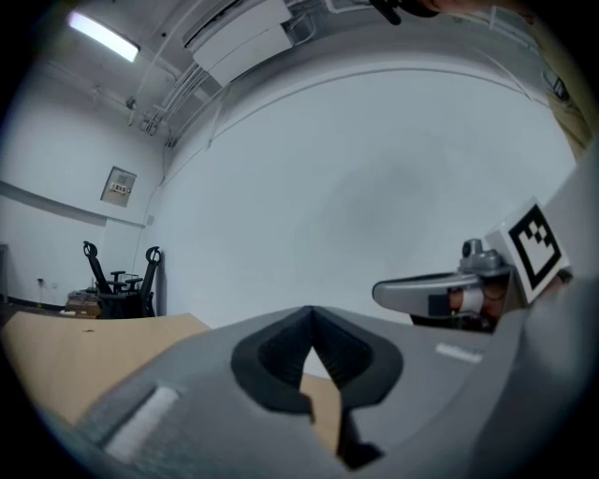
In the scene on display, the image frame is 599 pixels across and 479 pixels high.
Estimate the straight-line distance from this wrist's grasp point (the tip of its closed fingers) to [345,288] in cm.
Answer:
29.3

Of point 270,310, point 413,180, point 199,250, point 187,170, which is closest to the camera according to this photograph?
point 413,180

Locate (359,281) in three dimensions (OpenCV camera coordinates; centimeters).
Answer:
(14.8, 11.8, 36.0)

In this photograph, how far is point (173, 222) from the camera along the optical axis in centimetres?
101.1

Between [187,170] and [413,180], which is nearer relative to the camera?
[413,180]

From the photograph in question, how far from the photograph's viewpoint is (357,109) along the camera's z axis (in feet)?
1.511

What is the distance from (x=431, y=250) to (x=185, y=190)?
1629mm

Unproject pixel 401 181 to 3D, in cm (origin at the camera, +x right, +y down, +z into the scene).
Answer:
(28.7, -16.6, 35.7)

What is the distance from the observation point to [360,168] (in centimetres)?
41.6

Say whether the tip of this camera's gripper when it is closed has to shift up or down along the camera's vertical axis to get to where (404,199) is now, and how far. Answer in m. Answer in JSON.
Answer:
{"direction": "up", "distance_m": 0.161}

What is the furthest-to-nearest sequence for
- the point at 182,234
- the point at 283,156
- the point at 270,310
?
the point at 182,234 > the point at 283,156 > the point at 270,310

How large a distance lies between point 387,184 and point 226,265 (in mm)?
695

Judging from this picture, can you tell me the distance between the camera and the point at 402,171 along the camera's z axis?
1.179 ft

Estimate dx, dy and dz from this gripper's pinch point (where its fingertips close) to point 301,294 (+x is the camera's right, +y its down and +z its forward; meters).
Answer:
(-0.018, 0.121, 0.307)

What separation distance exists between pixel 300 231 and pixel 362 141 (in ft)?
1.284

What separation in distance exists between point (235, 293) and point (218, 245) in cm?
25.7

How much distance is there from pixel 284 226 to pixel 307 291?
228 mm

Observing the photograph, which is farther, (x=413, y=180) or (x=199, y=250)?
(x=199, y=250)

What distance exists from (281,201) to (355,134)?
38.2cm

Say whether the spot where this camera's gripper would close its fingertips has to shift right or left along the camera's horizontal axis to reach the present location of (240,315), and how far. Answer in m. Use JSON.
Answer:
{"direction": "left", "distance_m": 0.270}

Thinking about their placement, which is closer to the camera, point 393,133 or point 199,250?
point 393,133

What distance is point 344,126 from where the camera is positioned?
46.8cm

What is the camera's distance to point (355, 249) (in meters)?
0.381

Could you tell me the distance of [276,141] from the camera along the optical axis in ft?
1.982

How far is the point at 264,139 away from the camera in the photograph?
0.650 metres

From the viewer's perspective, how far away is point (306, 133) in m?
0.539

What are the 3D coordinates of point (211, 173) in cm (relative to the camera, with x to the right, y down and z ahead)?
(-65.6, -44.8, 83.2)
